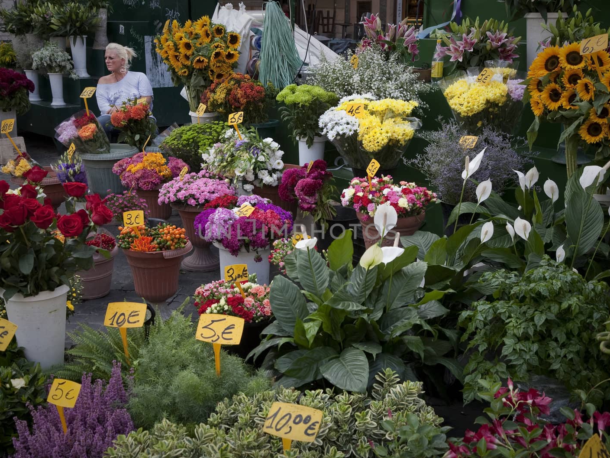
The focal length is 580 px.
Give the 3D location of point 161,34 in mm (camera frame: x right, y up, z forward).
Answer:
(-2077, 2816, 8410)

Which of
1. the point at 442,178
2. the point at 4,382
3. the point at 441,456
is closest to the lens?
the point at 441,456

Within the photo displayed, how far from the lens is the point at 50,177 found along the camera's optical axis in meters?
4.95

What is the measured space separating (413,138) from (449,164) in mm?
1045

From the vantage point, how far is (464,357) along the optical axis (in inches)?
109

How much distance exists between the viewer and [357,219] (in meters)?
4.08

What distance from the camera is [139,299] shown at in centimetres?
383

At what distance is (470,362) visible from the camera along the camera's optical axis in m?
2.32

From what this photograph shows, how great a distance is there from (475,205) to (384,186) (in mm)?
614

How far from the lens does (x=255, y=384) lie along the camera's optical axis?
83.6 inches

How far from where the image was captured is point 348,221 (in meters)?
4.08

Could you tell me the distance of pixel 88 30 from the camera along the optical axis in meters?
7.66

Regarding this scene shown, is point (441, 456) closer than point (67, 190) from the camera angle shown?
Yes

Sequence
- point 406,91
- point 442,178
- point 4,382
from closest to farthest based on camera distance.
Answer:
point 4,382
point 442,178
point 406,91

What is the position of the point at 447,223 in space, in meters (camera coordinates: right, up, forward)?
(0.85, 0.03, 3.49)

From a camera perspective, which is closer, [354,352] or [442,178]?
[354,352]

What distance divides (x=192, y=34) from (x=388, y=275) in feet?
12.7

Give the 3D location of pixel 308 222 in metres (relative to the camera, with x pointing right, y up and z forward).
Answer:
(0.03, 0.05, 4.28)

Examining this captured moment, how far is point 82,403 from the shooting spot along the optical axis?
6.82 ft

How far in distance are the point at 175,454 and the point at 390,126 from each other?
8.48ft

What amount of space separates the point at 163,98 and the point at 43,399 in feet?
22.4

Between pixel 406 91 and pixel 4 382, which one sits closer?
pixel 4 382

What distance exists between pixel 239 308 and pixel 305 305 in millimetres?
349
